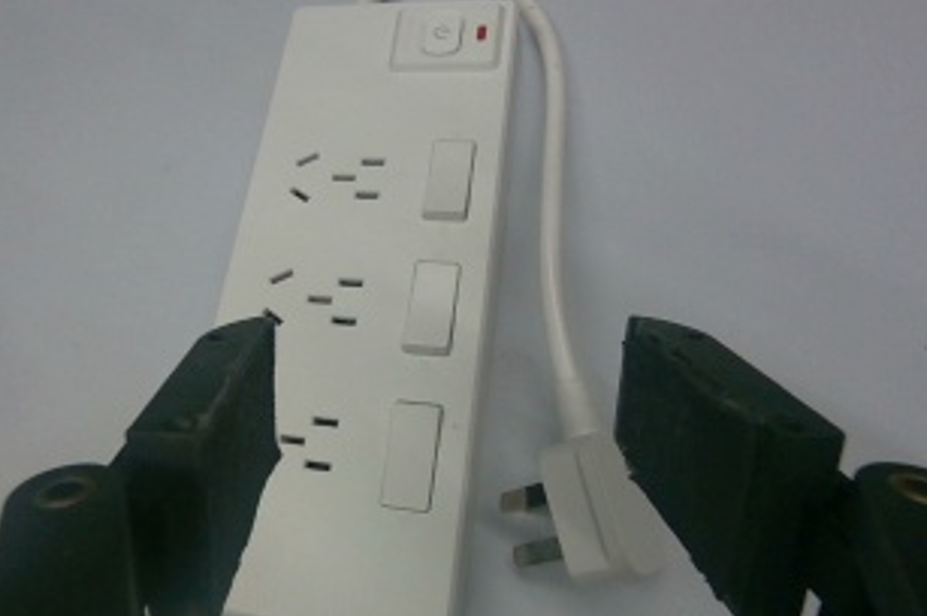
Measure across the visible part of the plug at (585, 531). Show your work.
Actual size ≈ 3.2 cm
Opposite edges: (563, 444), (597, 579)
Size in the image = sqrt((597 - 563)^2 + (579 - 444)^2) = 139 px
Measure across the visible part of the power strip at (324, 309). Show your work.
Actual size ≈ 8.6 cm
Opposite edges: (223, 298), (487, 327)
Size in the image = sqrt((487 - 223)^2 + (327 - 298)^2) = 266 px
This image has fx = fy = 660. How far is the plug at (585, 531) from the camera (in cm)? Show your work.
Depth = focal length * actual size / size in the image = 660 * 3.2 / 139 = 15.2 cm
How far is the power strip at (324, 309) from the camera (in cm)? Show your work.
Depth = focal length * actual size / size in the image = 660 * 8.6 / 266 = 21.3 cm
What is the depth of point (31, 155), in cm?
28.9
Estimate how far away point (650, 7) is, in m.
0.245
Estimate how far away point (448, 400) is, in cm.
18.5
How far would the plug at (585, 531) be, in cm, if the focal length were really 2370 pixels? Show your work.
Depth = focal length * actual size / size in the image = 2370 * 3.2 / 139 = 54.6 cm
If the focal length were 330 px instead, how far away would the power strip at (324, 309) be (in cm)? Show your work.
Depth = focal length * actual size / size in the image = 330 * 8.6 / 266 = 10.7 cm
